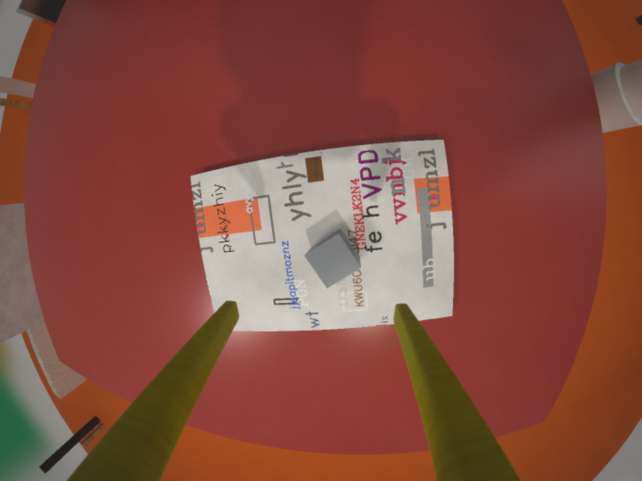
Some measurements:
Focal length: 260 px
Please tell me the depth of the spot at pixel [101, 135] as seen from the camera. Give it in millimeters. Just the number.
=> 225
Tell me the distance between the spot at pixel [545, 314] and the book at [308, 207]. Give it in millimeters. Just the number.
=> 271
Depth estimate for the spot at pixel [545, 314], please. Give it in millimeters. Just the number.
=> 197
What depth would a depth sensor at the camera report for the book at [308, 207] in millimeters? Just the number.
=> 196
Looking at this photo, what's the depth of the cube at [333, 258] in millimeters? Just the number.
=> 172
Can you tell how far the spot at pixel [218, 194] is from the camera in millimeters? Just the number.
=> 203
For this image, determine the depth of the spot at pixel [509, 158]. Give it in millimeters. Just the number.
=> 181
